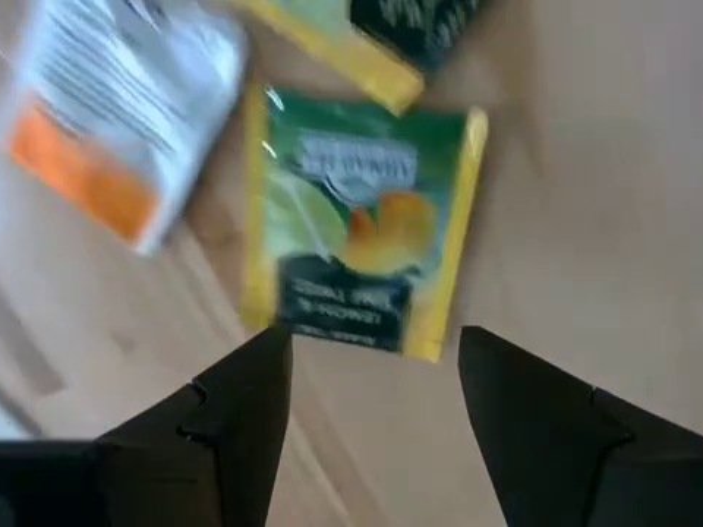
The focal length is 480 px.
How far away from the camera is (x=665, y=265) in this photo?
0.132 meters

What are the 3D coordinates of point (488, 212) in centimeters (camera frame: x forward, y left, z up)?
(13.4, -3.8, 1.4)

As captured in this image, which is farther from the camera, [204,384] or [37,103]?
[37,103]

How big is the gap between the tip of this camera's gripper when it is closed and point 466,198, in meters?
0.050

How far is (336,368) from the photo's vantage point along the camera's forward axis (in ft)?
0.532

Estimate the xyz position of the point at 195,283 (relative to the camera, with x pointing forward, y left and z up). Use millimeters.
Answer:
(159, 53, -7)

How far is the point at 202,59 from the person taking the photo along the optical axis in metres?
0.127

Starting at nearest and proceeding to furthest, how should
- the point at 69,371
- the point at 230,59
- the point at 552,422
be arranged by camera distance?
the point at 552,422 < the point at 230,59 < the point at 69,371

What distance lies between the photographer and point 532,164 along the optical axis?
0.127 metres

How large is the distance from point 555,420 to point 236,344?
0.119 m

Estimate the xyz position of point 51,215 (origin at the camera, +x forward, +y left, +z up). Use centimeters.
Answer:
(15.8, 10.2, 1.6)

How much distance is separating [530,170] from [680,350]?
0.071 metres

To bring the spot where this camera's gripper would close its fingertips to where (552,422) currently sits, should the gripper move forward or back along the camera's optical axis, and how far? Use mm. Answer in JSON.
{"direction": "back", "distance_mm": 39}

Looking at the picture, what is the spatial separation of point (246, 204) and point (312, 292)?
0.111 ft

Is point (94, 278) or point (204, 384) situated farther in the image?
point (94, 278)

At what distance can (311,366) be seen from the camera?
0.537 feet

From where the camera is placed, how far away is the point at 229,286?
0.157 m

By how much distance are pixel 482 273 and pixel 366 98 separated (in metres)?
0.060

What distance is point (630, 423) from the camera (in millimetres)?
65

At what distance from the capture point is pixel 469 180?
0.428ft

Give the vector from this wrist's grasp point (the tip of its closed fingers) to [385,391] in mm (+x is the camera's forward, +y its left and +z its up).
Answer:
(53, -4, -24)

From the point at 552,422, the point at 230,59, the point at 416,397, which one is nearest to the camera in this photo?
the point at 552,422

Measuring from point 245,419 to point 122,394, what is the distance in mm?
142

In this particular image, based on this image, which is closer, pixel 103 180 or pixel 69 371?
pixel 103 180

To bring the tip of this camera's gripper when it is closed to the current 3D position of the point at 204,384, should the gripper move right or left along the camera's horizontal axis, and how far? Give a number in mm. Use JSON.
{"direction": "left", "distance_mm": 31}

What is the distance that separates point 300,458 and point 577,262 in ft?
0.397

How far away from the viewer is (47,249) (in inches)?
6.45
